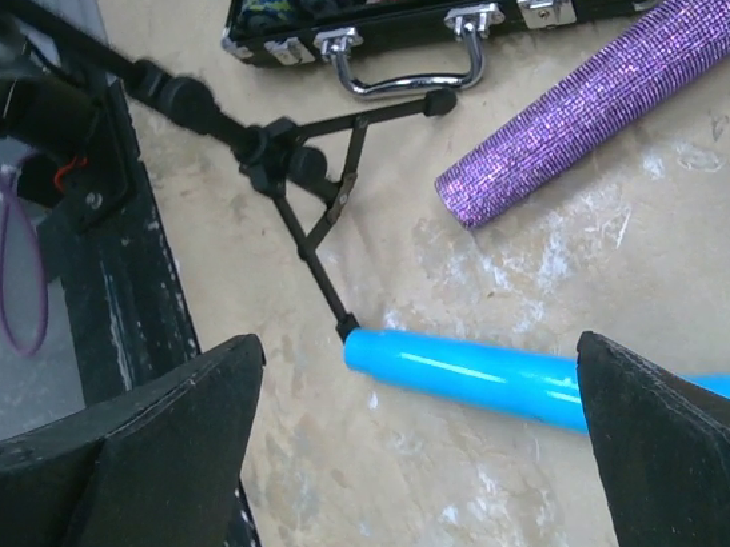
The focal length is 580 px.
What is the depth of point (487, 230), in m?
0.34
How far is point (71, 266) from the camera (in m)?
0.48
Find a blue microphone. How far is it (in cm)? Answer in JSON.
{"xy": [514, 382], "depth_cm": 27.5}
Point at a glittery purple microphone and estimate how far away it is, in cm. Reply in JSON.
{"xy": [722, 8], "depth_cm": 26.6}
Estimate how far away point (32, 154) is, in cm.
53.0
